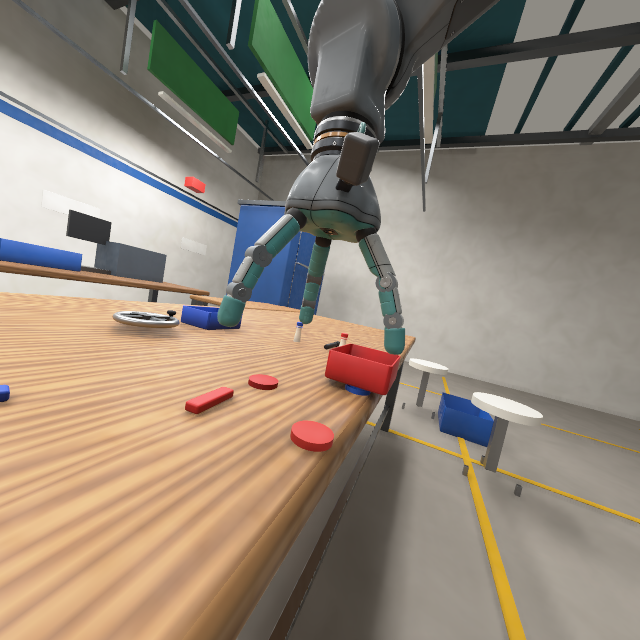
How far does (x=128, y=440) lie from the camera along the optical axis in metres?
0.210

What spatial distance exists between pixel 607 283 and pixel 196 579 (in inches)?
248.22

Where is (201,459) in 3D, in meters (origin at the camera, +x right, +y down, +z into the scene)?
(-0.093, 0.109, 0.204)

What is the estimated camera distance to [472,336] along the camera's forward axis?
495.4cm

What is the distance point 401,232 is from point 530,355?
3299 millimetres

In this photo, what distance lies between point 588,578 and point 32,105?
6.050m

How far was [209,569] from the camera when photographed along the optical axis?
12.8 cm

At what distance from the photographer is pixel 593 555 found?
1.185m

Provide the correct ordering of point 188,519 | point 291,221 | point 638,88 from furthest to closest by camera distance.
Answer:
point 638,88, point 291,221, point 188,519

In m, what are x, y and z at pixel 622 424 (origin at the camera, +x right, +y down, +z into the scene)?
(4.267, 1.474, 3.669)

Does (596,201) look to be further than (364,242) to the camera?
Yes

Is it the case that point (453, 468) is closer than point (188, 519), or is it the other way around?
point (188, 519)

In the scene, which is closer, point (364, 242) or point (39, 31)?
point (364, 242)

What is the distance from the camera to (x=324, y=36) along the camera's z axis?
0.744 ft

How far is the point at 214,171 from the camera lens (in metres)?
5.479

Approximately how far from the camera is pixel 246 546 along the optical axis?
0.144 m

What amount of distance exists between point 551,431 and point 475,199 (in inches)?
162.60

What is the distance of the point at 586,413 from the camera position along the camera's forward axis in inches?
153.82

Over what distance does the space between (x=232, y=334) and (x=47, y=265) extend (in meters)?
2.051

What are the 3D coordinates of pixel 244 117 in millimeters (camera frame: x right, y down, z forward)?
(-1583, -4247, 5454)

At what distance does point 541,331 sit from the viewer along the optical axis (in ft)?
14.936

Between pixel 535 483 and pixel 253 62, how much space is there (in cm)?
613.2

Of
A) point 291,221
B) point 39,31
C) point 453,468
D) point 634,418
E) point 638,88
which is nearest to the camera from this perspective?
point 291,221
